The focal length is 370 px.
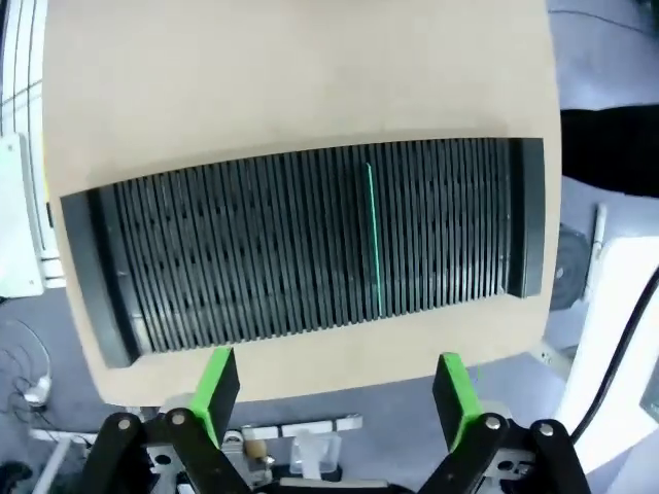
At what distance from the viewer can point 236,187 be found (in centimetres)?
32.0

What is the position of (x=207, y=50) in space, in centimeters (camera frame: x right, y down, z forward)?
(-11.6, -19.6, 30.0)

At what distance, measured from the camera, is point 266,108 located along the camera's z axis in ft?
1.07

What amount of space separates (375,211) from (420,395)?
1.48 metres

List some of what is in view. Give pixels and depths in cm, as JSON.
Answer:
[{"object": "BCB", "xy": [376, 242], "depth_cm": 35.2}, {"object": "rack", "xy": [258, 258], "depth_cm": 34.2}]

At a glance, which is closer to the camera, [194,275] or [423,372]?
[194,275]

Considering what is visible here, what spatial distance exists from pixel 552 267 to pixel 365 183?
0.963 ft

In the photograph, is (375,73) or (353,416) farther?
(353,416)

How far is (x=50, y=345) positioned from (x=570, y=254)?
201.6 cm

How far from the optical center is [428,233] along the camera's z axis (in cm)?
36.5

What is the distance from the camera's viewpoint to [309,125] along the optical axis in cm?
33.7

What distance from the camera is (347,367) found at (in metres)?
0.41

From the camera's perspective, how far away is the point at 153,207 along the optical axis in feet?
1.01

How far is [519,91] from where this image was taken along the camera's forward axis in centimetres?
36.2

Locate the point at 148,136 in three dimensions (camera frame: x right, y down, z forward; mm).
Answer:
(-173, -115, 311)

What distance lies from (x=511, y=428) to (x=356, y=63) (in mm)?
340

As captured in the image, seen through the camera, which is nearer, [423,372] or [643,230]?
[423,372]

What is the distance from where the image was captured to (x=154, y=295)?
1.088 ft
